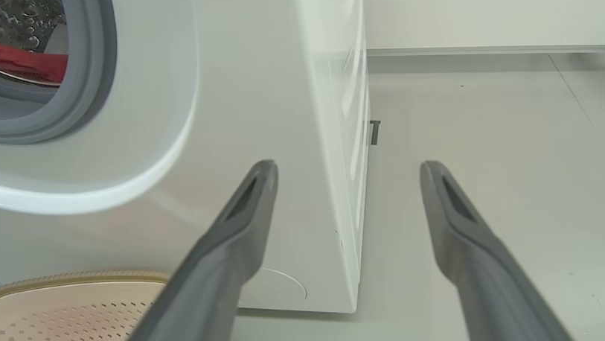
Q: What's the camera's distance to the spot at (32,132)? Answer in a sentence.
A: That's 32.6 cm.
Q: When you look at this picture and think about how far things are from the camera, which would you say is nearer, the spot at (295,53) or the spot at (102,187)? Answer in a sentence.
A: It's the spot at (295,53).
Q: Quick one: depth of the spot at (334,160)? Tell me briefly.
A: About 29.4 cm.
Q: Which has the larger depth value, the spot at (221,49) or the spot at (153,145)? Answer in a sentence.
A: The spot at (153,145), it's more distant.
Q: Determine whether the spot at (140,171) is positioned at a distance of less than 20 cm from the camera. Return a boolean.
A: false
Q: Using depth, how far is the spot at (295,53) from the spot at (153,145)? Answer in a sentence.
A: My estimate is 16.1 cm.
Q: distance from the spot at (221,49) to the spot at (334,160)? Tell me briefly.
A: Somewhere around 12.5 cm.
